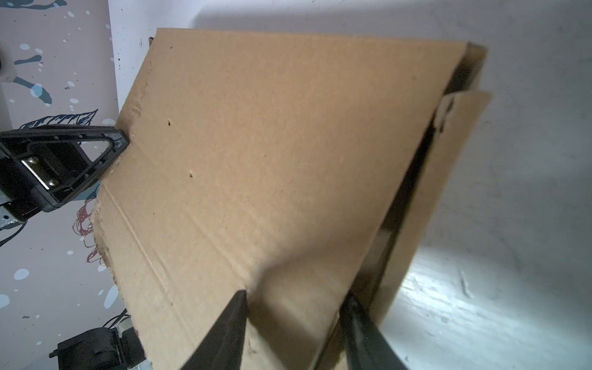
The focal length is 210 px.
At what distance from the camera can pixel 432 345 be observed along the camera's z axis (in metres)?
0.119

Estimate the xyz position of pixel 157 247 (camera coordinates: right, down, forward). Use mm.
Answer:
(-100, 45, 150)

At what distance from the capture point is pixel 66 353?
0.323 meters

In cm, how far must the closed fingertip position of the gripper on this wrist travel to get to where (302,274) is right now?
1.9

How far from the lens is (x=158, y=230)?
151mm

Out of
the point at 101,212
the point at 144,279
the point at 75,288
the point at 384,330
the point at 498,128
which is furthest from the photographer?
the point at 75,288

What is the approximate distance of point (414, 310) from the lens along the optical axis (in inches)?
4.87

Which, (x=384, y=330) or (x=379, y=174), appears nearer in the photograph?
(x=379, y=174)

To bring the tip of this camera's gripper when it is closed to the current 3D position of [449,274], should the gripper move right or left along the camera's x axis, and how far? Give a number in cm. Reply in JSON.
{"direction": "right", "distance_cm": 8.3}

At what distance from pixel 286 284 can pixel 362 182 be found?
50 millimetres

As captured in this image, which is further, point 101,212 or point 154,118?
point 101,212

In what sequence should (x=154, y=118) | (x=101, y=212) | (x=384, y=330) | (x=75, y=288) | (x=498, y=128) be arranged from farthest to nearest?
(x=75, y=288), (x=101, y=212), (x=154, y=118), (x=384, y=330), (x=498, y=128)

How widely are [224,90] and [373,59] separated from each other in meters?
0.088

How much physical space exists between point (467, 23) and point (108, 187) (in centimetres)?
32.7

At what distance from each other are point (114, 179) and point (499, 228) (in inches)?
12.49

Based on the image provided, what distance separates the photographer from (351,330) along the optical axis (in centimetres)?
7.5

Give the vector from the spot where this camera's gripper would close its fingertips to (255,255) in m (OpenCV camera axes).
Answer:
(-0.017, -0.018, 0.003)

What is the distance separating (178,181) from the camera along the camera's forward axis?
143 mm

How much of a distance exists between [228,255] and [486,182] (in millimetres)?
129

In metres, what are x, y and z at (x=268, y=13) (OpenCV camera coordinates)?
(-0.022, -0.129, 0.170)

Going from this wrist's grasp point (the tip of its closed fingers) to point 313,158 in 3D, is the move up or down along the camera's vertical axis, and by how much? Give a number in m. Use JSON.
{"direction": "up", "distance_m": 0.059}

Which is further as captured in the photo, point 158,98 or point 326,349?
point 158,98

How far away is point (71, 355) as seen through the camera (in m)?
0.323

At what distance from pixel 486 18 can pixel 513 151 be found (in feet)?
0.186

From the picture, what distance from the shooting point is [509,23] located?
3.47 inches

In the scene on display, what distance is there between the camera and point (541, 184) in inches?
3.41

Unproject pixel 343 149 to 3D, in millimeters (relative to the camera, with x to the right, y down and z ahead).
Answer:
(18, -12, 79)
